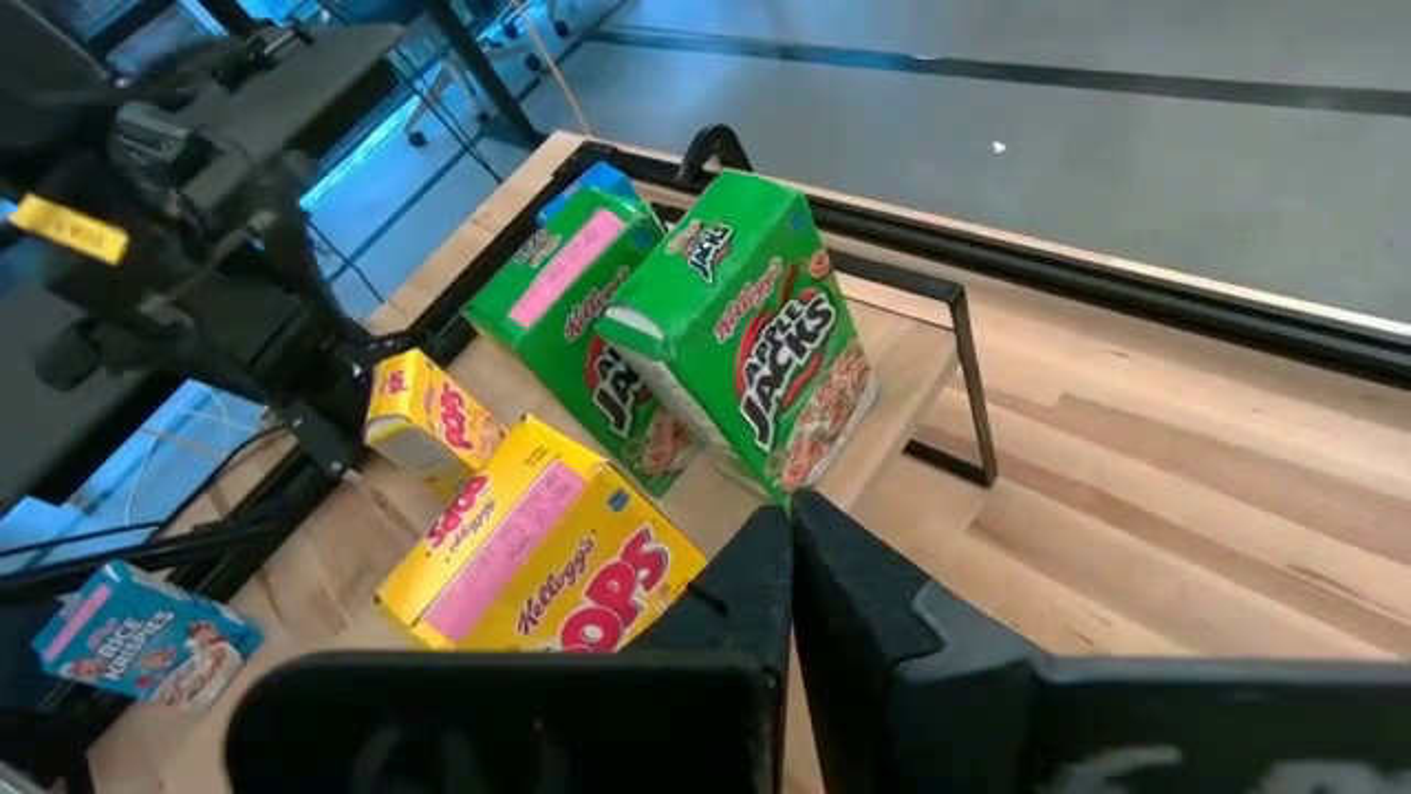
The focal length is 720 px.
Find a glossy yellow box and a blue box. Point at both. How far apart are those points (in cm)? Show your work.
Glossy yellow box: at (428, 428), depth ≈ 51.2 cm
Blue box: at (139, 638), depth ≈ 53.5 cm
Difference across the image ≈ 27.9 cm
Depth difference = 53.5 - 51.2 = 2.3 cm
Straight-line distance = √(difference across the image² + depth difference²) = √(27.9² + 2.3²) = 28.0 cm
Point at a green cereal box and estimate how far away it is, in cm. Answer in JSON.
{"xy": [728, 320], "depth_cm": 23.7}
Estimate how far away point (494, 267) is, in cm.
78.2
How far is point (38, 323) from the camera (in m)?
1.004
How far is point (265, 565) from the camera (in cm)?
65.9
